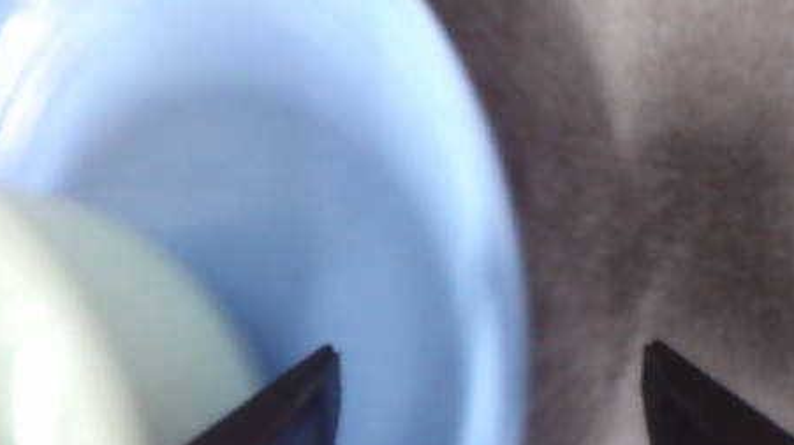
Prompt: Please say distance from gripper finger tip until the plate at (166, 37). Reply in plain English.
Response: It measures 11.9 cm.

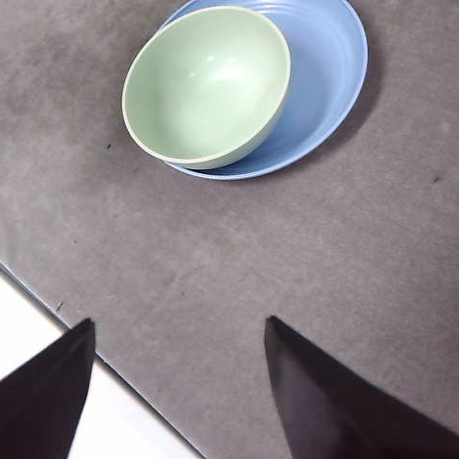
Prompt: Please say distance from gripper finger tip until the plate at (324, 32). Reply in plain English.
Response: It measures 33.8 cm.

